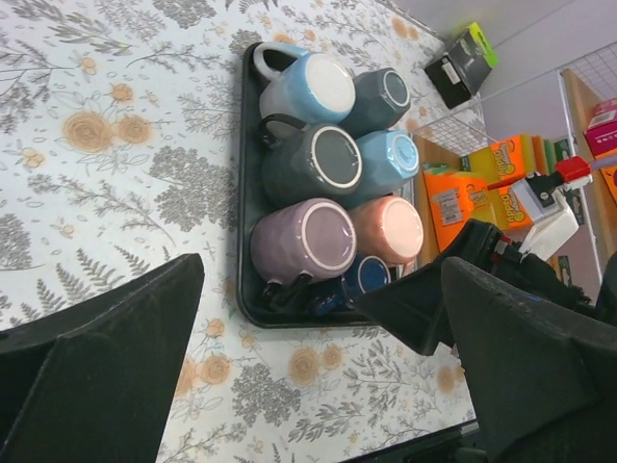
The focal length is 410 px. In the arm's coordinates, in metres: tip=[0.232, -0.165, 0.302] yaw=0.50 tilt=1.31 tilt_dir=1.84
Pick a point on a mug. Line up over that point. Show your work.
Mug: pixel (313, 91)
Where the gripper would land: (112, 320)
Error right in the image ≈ 0.133 m
Error up in the image ≈ 0.244 m
Image right, in the arm's axes = (cos(yaw), sin(yaw)) = (cos(0.50), sin(0.50)) = (0.878, 0.479)
Image up, in the arm's axes = (-sin(yaw), cos(yaw)) = (-0.479, 0.878)
Move = error right × image right + error up × image up = 0.133 × (0.878, 0.479) + 0.244 × (-0.479, 0.878) = (0.000, 0.278) m
New position = tip + move = (0.232, -0.165) + (0.000, 0.278) = (0.232, 0.113) m
Length of the move = √(0.000² + 0.278²) = 0.278 m
Lined up already (within 0.02 m)? 0.278 ≥ 0.02, so no
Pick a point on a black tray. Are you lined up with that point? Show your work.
Black tray: pixel (255, 205)
Where the gripper would land: (112, 320)
Error right in the image ≈ 0.126 m
Error up in the image ≈ 0.137 m
Image right, in the arm's axes = (cos(yaw), sin(yaw)) = (cos(0.50), sin(0.50)) = (0.878, 0.479)
Image up, in the arm's axes = (-sin(yaw), cos(yaw)) = (-0.479, 0.878)
Move = error right × image right + error up × image up = 0.126 × (0.878, 0.479) + 0.137 × (-0.479, 0.878) = (0.045, 0.181) m
New position = tip + move = (0.232, -0.165) + (0.045, 0.181) = (0.277, 0.016) m
Length of the move = √(0.045² + 0.181²) = 0.187 m
Lined up (within 0.02 m)? 0.187 ≥ 0.02, so no
